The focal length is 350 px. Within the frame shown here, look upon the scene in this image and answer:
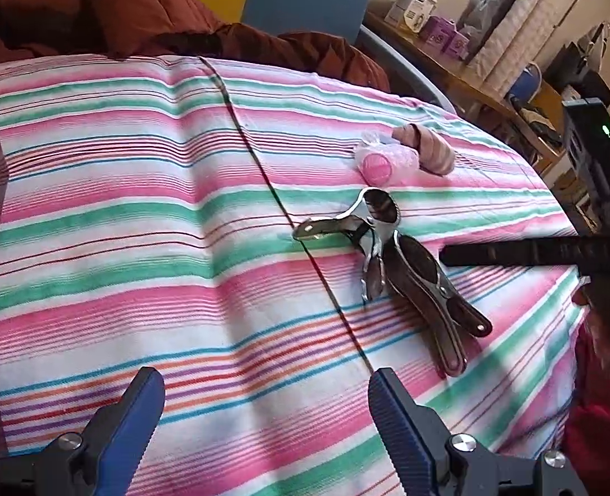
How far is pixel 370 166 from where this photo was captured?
308mm

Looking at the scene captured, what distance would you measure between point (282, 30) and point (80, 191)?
84.2cm

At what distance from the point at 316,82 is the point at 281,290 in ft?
1.085

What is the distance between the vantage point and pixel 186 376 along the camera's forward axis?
15.0cm

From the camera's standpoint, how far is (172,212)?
20.8 centimetres

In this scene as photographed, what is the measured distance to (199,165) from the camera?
0.249 metres

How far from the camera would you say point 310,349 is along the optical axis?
184 millimetres

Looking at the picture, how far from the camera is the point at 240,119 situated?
29.4 cm

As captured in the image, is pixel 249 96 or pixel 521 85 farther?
pixel 521 85

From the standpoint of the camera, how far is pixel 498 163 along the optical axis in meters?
0.573

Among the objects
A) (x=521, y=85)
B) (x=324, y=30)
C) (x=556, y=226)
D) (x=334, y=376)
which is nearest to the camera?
(x=334, y=376)

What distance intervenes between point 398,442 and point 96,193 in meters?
0.213

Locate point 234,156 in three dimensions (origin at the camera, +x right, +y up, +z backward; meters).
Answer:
(-0.053, 0.071, -0.256)

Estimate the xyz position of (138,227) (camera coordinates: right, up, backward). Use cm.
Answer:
(-9.8, 1.3, -18.8)

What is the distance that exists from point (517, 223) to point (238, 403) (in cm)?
46.9

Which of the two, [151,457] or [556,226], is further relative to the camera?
[556,226]

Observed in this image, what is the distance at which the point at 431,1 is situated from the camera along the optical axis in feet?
3.315
